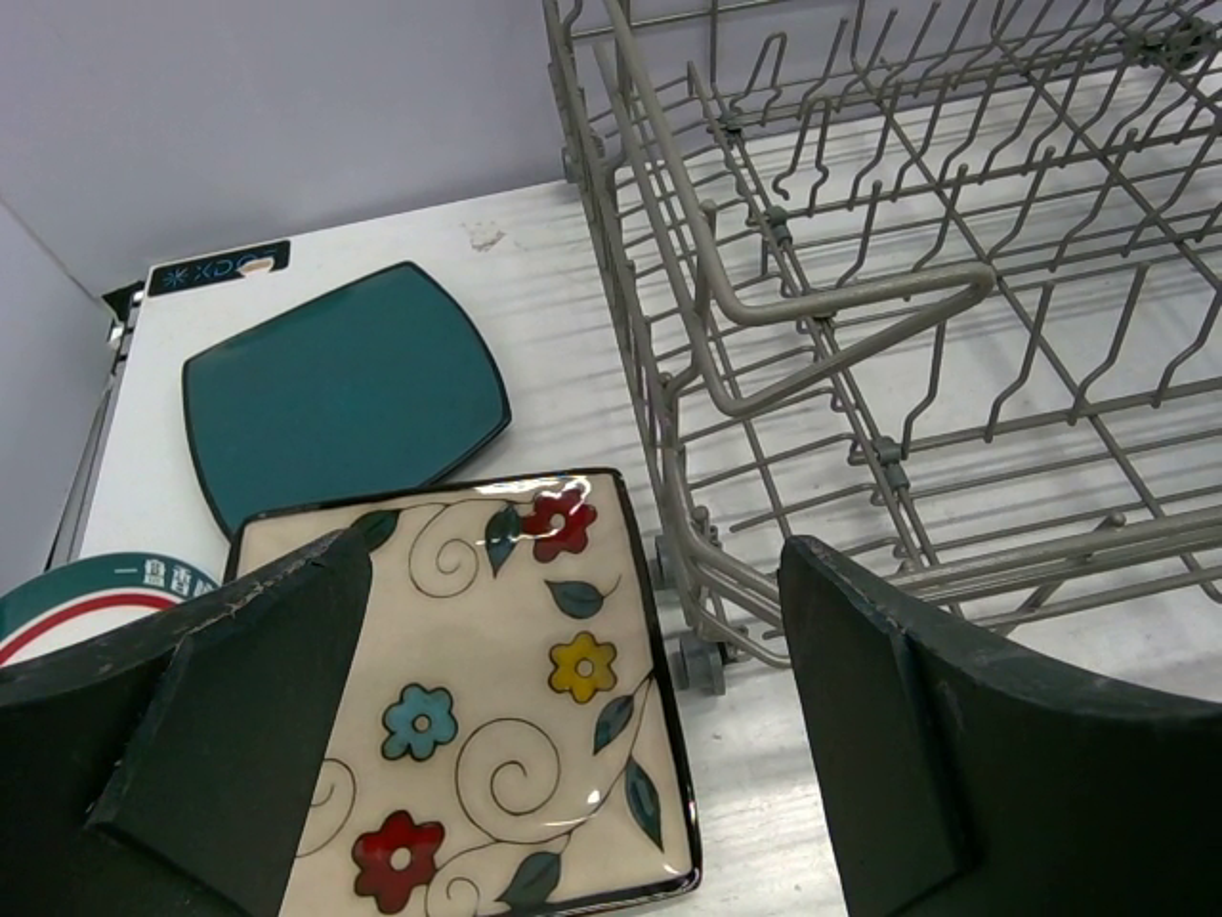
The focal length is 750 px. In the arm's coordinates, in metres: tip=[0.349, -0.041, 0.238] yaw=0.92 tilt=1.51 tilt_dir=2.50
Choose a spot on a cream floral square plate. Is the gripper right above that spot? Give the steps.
Cream floral square plate: pixel (506, 774)
Where the gripper would land: (632, 793)
Error right in the image ≈ -0.056 m
Error up in the image ≈ 0.008 m
Image right, in the arm's axes = (cos(yaw), sin(yaw)) = (cos(0.92), sin(0.92)) = (0.606, 0.796)
Image up, in the arm's axes = (-sin(yaw), cos(yaw)) = (-0.796, 0.606)
Move = error right · image right + error up · image up = -0.056 · (0.606, 0.796) + 0.008 · (-0.796, 0.606) = (-0.040, -0.040) m
New position = tip + move = (0.349, -0.041) + (-0.040, -0.040) = (0.309, -0.081) m
Distance to move = √((-0.040)² + (-0.040)²) = 0.057 m
Lined up (within 0.02 m)? 0.057 ≥ 0.02, so no
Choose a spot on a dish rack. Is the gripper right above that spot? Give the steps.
Dish rack: pixel (909, 253)
Where the gripper would land: (632, 793)
Error right in the image ≈ 0.186 m
Error up in the image ≈ 0.325 m
Image right, in the arm's axes = (cos(yaw), sin(yaw)) = (cos(0.92), sin(0.92)) = (0.606, 0.796)
Image up, in the arm's axes = (-sin(yaw), cos(yaw)) = (-0.796, 0.606)
Move = error right · image right + error up · image up = 0.186 · (0.606, 0.796) + 0.325 · (-0.796, 0.606) = (-0.146, 0.345) m
New position = tip + move = (0.349, -0.041) + (-0.146, 0.345) = (0.203, 0.304) m
Distance to move = √((-0.146)² + 0.345²) = 0.375 m
Lined up (within 0.02 m)? 0.375 ≥ 0.02, so no
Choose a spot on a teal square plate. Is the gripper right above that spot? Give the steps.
Teal square plate: pixel (367, 390)
Where the gripper would land: (632, 793)
Error right in the image ≈ -0.159 m
Error up in the image ≈ 0.232 m
Image right, in the arm's axes = (cos(yaw), sin(yaw)) = (cos(0.92), sin(0.92)) = (0.606, 0.796)
Image up, in the arm's axes = (-sin(yaw), cos(yaw)) = (-0.796, 0.606)
Move = error right · image right + error up · image up = -0.159 · (0.606, 0.796) + 0.232 · (-0.796, 0.606) = (-0.281, 0.014) m
New position = tip + move = (0.349, -0.041) + (-0.281, 0.014) = (0.068, -0.027) m
Distance to move = √((-0.281)² + 0.014²) = 0.281 m
Lined up (within 0.02 m)? 0.281 ≥ 0.02, so no
